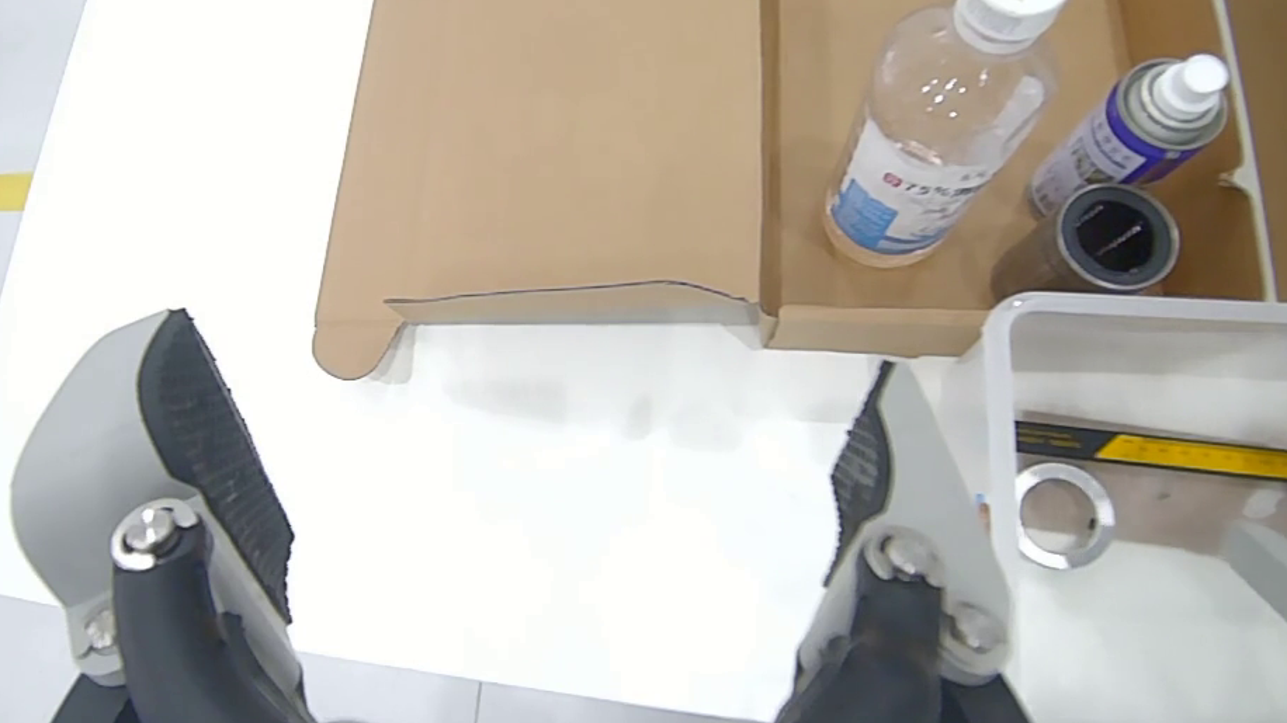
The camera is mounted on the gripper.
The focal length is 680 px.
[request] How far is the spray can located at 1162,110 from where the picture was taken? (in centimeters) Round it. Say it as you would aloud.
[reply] twenty-six centimetres
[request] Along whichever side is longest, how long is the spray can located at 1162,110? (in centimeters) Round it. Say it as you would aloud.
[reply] eleven centimetres
